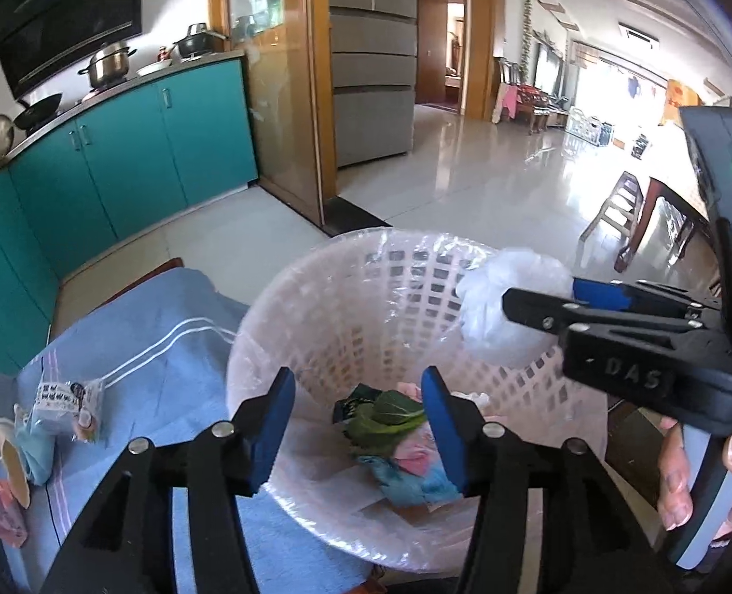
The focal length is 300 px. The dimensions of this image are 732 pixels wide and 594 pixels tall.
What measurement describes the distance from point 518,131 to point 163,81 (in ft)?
13.247

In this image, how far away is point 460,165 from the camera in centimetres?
187.7

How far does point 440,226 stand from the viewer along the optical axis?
1.255m

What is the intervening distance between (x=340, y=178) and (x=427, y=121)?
211.1 cm

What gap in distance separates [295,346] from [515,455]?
0.682 feet

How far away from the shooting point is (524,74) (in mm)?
3015

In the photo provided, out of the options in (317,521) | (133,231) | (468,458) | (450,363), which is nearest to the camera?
(468,458)

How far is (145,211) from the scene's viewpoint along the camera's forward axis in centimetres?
114.2

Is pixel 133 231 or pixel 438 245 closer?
pixel 438 245

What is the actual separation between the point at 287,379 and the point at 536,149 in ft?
11.639

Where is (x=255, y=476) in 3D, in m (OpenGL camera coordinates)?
(-0.028, -0.047, -0.063)

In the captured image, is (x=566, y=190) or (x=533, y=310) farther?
(x=566, y=190)

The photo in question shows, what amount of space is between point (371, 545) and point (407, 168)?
6.274 ft

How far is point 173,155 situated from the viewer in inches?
43.08

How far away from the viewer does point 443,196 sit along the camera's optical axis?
147.7 centimetres

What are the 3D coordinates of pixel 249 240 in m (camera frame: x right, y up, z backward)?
(-0.481, 0.237, -1.151)

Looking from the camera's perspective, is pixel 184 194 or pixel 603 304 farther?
pixel 184 194

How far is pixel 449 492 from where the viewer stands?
0.221m

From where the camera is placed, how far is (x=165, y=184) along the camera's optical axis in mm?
1148

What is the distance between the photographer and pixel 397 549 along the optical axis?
10.2 cm

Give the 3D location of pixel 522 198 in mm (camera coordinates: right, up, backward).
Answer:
(955, 598, -1559)

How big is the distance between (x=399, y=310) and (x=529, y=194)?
5.877 ft

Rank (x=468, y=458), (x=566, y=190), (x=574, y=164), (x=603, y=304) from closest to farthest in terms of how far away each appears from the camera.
1. (x=468, y=458)
2. (x=603, y=304)
3. (x=566, y=190)
4. (x=574, y=164)
